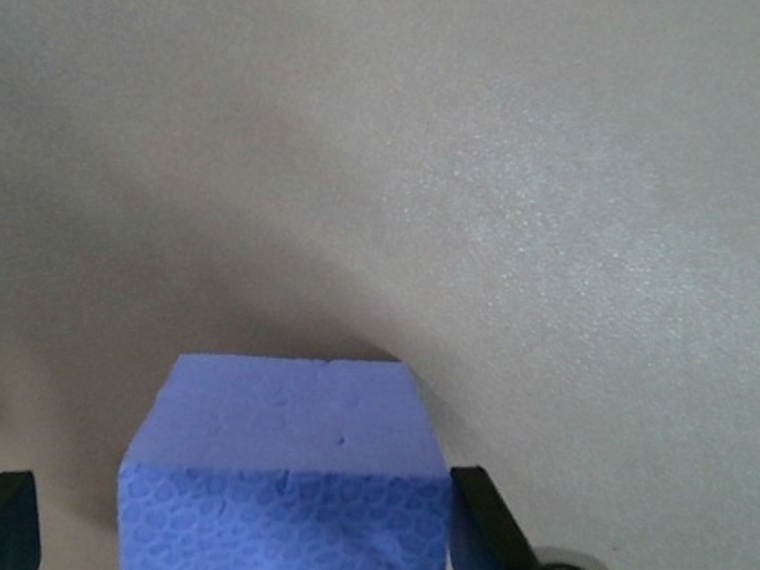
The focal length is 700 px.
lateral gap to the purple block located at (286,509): right 1.0 cm
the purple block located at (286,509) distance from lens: 12.6 cm
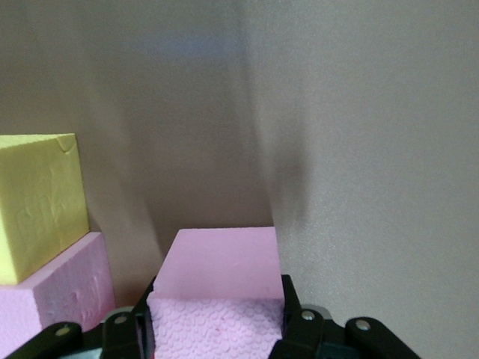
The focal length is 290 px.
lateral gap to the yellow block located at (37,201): left 9.2 cm
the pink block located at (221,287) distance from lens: 12.3 cm
